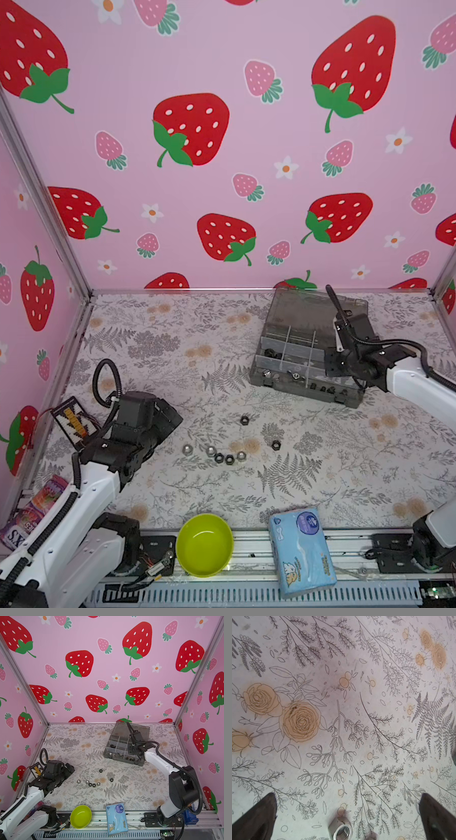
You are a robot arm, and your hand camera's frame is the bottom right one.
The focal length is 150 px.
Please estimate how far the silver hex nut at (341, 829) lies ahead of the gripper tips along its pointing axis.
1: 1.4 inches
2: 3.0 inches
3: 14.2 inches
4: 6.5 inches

1

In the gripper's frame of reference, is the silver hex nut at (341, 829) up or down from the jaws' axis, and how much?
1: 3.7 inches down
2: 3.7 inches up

1

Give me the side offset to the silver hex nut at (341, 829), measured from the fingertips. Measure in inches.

0.3 inches left

